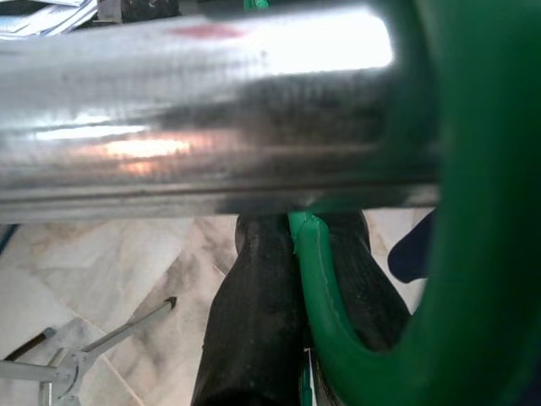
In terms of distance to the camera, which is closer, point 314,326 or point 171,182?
point 314,326

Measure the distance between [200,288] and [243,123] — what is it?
0.860 metres

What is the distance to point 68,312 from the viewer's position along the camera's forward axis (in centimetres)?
88.4

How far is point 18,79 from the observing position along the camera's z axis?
0.267 ft

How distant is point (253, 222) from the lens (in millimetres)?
88

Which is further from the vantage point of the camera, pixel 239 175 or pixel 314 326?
pixel 239 175

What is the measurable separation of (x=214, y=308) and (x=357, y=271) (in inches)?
1.15

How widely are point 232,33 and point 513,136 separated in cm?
6.0

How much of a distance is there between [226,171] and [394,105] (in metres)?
0.039

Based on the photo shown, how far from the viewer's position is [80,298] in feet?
2.965

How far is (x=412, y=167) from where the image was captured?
0.247 feet

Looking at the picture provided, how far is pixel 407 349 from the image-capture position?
0.061m

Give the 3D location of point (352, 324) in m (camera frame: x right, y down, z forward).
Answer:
(0.015, 0.022, 0.063)

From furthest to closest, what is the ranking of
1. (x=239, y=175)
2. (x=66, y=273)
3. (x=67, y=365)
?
1. (x=66, y=273)
2. (x=67, y=365)
3. (x=239, y=175)

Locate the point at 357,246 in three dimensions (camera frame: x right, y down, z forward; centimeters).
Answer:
(2.0, 0.9, 7.6)

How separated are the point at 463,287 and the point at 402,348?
1.6 cm

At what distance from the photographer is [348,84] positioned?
70mm

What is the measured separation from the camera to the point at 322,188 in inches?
3.16

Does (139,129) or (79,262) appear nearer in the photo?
(139,129)

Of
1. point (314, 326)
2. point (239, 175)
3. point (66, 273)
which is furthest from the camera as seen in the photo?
point (66, 273)

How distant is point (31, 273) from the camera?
3.154 ft

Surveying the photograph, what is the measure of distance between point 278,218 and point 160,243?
0.951 m

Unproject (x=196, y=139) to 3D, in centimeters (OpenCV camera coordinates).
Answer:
(-1.7, -1.5, 7.8)
